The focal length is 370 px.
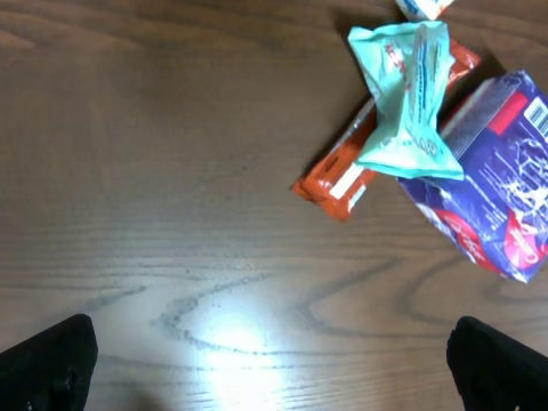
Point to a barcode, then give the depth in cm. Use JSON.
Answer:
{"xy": [545, 118], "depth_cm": 28.4}

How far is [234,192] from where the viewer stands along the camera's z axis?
0.298 meters

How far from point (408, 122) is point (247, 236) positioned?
14.9 cm

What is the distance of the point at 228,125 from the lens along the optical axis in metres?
0.290

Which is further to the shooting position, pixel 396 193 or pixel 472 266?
pixel 472 266

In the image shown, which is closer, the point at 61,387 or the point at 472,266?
the point at 61,387

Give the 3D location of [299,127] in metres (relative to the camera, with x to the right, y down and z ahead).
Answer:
(0.021, -0.063, 0.302)

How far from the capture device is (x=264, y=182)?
30.2cm

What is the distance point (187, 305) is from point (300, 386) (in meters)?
0.127

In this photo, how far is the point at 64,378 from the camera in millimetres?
85

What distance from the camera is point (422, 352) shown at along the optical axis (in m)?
0.353

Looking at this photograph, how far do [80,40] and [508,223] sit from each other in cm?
34.6

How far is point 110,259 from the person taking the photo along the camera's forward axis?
0.283 metres

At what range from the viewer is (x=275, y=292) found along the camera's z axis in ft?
1.034

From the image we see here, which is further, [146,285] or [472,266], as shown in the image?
[472,266]

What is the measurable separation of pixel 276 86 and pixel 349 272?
0.557 feet

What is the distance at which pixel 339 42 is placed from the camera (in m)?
0.300

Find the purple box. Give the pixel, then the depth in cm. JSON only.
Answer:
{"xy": [514, 187], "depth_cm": 28.2}

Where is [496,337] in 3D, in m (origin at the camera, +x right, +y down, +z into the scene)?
(0.048, 0.028, 0.079)

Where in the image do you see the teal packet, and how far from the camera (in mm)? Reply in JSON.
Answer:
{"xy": [411, 97], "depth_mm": 254}
